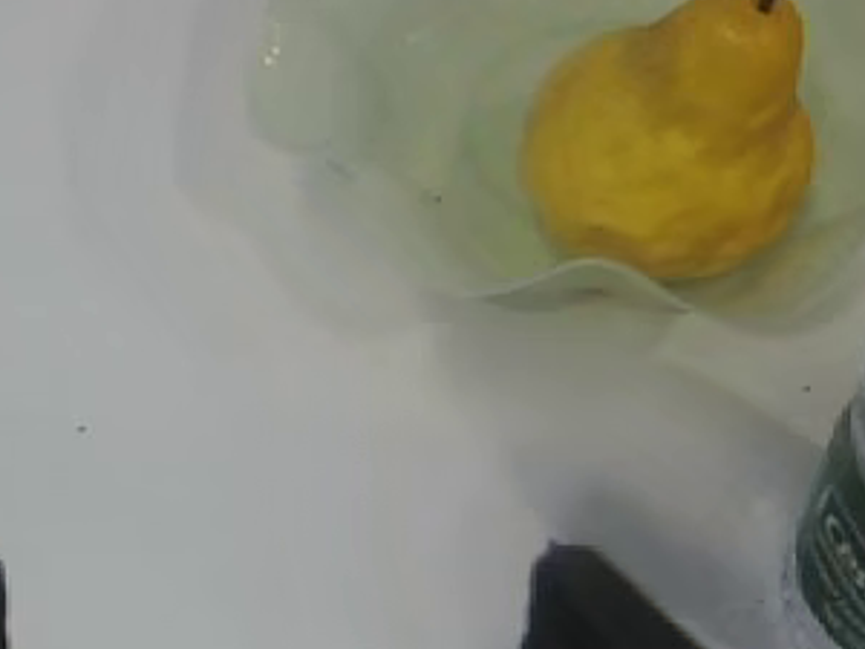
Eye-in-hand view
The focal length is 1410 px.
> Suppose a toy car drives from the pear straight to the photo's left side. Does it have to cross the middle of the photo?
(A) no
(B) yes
(B)
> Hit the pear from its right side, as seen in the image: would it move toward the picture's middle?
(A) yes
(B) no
(A)
